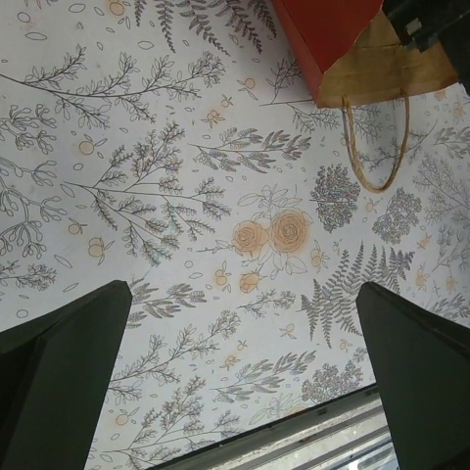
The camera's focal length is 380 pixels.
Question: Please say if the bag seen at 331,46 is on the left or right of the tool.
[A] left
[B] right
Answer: B

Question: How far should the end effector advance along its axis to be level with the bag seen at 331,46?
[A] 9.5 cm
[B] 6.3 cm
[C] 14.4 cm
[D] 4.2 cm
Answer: C

